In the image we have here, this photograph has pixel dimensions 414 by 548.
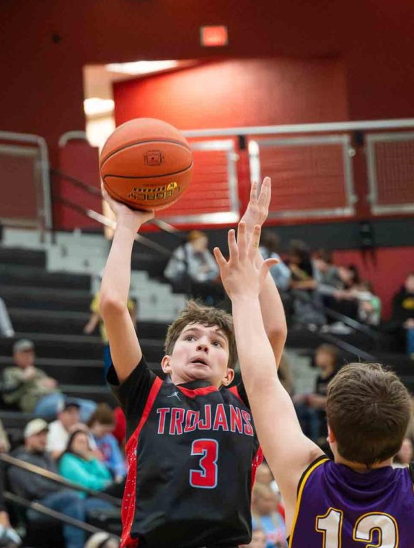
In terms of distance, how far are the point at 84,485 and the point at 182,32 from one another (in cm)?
1066

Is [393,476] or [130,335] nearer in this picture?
[393,476]

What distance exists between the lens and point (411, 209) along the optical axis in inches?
780

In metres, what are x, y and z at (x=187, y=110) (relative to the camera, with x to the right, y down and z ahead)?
(-0.29, -2.42, 22.69)

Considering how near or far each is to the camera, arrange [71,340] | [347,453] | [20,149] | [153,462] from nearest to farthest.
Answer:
[347,453] → [153,462] → [71,340] → [20,149]

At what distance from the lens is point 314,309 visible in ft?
57.9

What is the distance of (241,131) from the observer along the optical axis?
19570 mm

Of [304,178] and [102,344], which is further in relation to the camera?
[304,178]

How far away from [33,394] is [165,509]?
960 cm

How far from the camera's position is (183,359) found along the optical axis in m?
5.36

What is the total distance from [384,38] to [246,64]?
206cm

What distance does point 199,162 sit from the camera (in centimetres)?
1936

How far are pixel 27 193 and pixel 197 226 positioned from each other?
2.22 m

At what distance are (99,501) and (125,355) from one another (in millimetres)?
7426

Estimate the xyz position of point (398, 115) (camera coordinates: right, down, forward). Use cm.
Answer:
(272, -225, 2170)

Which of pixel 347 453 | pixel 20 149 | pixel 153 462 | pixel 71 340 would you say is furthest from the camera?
pixel 20 149

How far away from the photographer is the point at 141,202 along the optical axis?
17.7 feet

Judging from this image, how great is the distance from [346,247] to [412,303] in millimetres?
1564

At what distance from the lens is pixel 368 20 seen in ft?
72.1

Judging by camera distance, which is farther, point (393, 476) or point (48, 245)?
point (48, 245)

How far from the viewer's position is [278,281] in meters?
17.1

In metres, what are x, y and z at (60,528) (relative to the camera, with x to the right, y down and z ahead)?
(-1.19, 2.07, 12.40)

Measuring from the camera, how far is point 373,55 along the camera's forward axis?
71.7 feet
